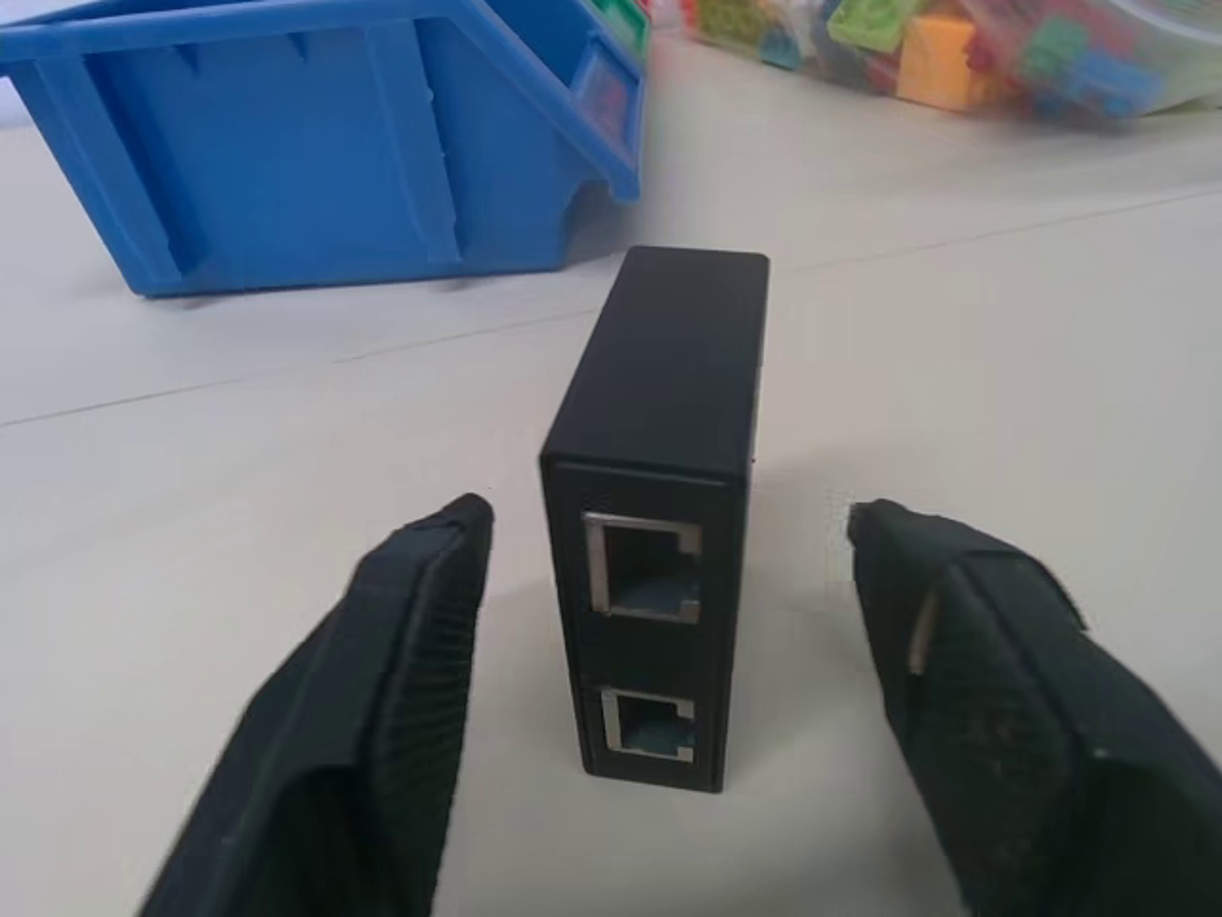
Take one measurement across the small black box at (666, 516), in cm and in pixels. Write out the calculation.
Physical size ≈ 2.1 cm
Endpoints: (545, 505), (745, 524)
Apparent size = √((745 - 545)² + (524 - 505)²) = 201 px
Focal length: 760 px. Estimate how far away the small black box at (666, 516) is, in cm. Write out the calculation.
Distance from the camera = focal length × physical size / apparent size = 760 × 2.1 / 201 = 7.9 cm
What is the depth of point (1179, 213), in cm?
24.0
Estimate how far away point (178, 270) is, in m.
0.238
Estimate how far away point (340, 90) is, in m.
0.204
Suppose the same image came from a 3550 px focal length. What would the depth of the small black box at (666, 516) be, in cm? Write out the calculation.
Distance from the camera = focal length × physical size / apparent size = 3550 × 2.1 / 201 = 37.1 cm
